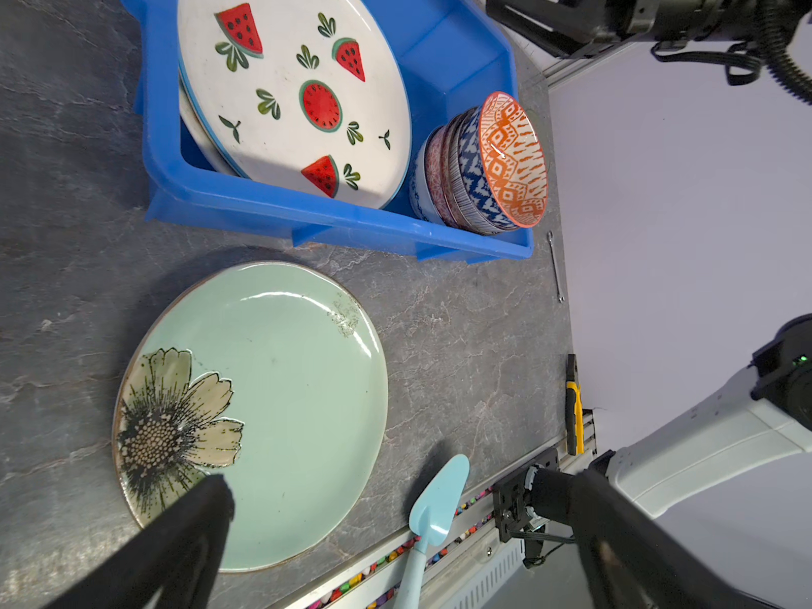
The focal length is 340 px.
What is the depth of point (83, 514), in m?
0.189
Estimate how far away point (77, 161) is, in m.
0.202
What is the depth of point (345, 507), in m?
0.275
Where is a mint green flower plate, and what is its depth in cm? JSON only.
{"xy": [279, 401], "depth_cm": 26.3}
